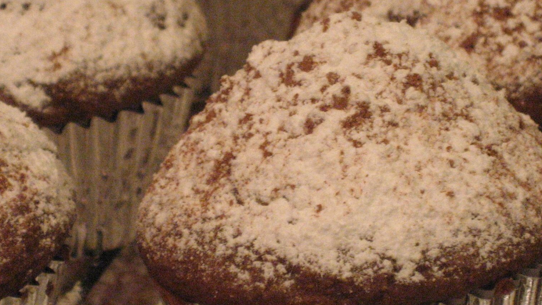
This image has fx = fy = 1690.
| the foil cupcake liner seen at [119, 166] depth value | 13.2 in |
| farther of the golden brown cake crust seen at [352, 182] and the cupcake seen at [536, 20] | the cupcake |
